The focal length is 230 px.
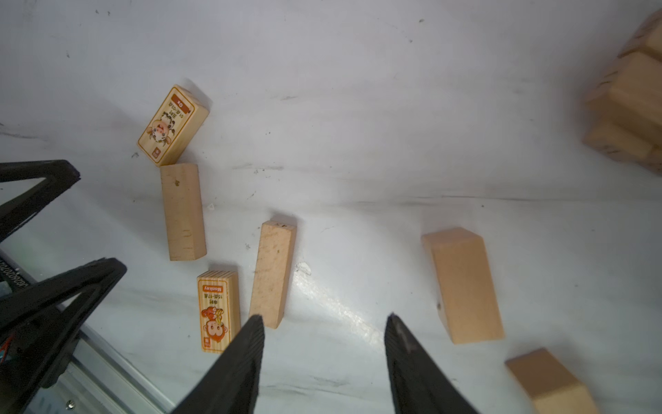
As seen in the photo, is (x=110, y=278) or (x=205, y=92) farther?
(x=205, y=92)

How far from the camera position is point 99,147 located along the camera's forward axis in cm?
22.0

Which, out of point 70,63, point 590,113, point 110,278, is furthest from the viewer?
point 70,63

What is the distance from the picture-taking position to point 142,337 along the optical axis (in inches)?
8.76

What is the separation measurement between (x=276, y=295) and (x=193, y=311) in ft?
0.302

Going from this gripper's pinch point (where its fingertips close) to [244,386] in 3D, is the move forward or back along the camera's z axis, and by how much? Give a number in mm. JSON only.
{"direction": "back", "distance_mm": 17}

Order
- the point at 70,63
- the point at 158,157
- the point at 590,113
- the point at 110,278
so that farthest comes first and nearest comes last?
the point at 70,63 → the point at 158,157 → the point at 590,113 → the point at 110,278

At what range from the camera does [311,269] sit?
18.8 centimetres

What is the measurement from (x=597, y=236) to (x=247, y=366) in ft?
0.719

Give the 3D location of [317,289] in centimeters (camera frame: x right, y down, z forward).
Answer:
(-0.5, 7.1, 18.8)

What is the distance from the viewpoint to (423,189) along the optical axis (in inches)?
6.65

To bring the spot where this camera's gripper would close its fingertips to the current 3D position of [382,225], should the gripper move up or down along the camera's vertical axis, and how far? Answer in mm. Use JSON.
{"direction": "up", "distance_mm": 30}

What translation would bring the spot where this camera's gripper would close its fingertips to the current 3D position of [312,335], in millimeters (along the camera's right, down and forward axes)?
(-8, 57, 96)

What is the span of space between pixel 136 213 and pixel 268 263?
0.464 feet

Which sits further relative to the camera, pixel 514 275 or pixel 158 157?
pixel 158 157

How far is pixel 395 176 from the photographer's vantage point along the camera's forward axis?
172mm

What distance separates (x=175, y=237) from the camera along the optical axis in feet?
0.633

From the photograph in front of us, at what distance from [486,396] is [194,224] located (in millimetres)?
255

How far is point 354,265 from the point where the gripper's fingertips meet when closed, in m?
0.090

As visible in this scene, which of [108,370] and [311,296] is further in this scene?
[108,370]

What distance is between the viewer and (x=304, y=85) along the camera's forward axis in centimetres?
18.0

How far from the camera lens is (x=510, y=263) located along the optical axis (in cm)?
16.1

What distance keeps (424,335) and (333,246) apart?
0.304 ft

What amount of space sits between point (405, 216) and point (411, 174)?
29 mm

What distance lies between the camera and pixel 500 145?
0.519ft

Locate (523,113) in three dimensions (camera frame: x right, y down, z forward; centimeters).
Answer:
(13.4, -5.2, 15.5)

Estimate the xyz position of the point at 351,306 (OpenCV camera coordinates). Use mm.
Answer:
(22, 81, 183)
